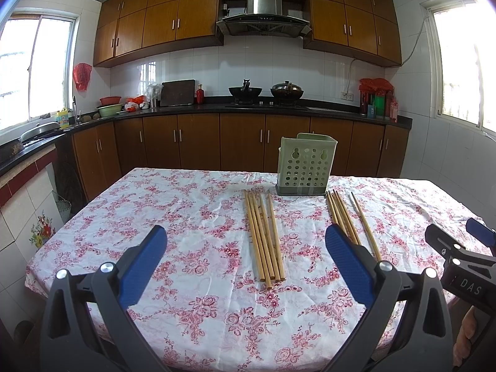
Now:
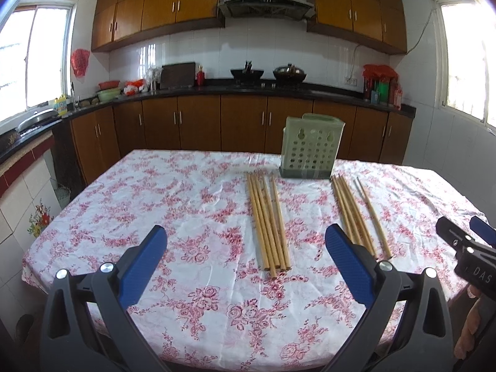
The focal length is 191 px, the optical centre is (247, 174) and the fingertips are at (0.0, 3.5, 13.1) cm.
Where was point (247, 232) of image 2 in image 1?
[244, 246]
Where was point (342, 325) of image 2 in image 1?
[335, 331]
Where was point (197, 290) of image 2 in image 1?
[197, 299]
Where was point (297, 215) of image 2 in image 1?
[292, 230]
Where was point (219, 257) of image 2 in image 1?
[218, 269]
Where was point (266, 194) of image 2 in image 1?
[263, 210]
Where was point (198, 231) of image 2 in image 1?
[198, 246]
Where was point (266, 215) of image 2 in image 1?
[262, 230]
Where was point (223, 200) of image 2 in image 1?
[221, 217]
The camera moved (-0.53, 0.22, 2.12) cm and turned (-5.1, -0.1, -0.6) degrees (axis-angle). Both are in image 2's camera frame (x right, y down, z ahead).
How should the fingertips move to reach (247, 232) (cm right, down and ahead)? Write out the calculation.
Same point in image 1: (244, 246)
Lens distortion: small
With the camera's turn undone = (244, 246) rotated by (5.1, 0.1, 0.6) degrees = (244, 227)
Parallax in y = 227 - 232 = -5 px, too small to triangulate
Estimated depth ≈ 28.4 cm
Right of the camera ≈ 0.1 cm
Down from the camera ≈ 8.9 cm
Offset = (right, down, depth) - fingertips = (0.1, 8.9, 28.4) - (0.0, 3.5, 13.1) = (0.1, 5.4, 15.3) cm
Between the fingers? no
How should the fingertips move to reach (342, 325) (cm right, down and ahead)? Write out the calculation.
Same point in image 1: (335, 331)
Lens distortion: too large to triangulate
Estimated depth ≈ 14.2 cm
Right of the camera ≈ 10.7 cm
Down from the camera ≈ 16.9 cm
Offset = (right, down, depth) - fingertips = (10.7, 16.9, 14.2) - (0.0, 3.5, 13.1) = (10.7, 13.4, 1.1) cm
Between the fingers? no
